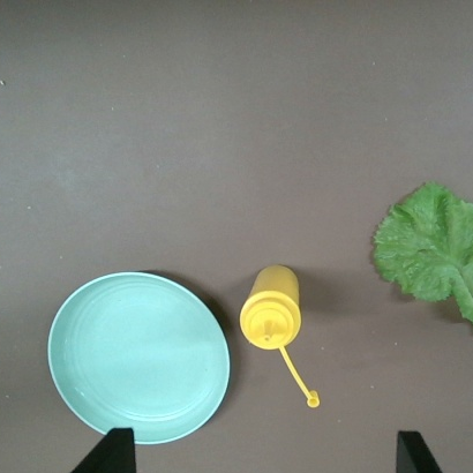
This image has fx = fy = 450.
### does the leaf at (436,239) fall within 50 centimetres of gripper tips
yes

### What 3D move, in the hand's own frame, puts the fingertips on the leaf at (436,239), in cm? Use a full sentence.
Using the gripper's own axes, the move from the fingertips to the leaf at (436,239) is 15.5 centimetres to the right, 6.5 centimetres up and 30.4 centimetres forward.

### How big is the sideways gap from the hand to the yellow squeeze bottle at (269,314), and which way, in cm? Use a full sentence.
Measured sideways from the fingers, the position of the yellow squeeze bottle at (269,314) is 1.0 centimetres to the left.

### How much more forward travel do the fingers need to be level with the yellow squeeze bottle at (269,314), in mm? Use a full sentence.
In the pointing direction, the distance still to close between the jaws and the yellow squeeze bottle at (269,314) is 174 millimetres.

